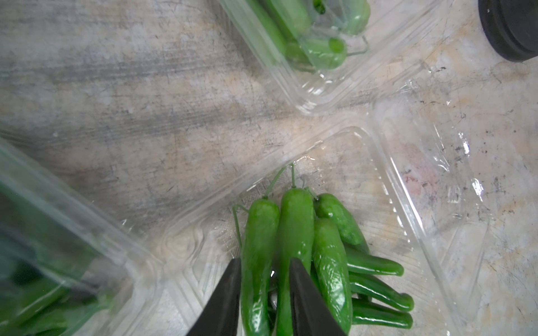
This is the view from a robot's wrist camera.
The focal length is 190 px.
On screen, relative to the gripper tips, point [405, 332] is lower.
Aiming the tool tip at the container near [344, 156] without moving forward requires 69 mm right and 18 mm up.
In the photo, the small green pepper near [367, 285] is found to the right of the gripper.
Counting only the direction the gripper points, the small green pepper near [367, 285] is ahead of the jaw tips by 18 mm.
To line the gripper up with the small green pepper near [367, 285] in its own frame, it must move 41 mm down.
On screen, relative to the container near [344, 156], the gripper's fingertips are lower.
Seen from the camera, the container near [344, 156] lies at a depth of 167 mm.
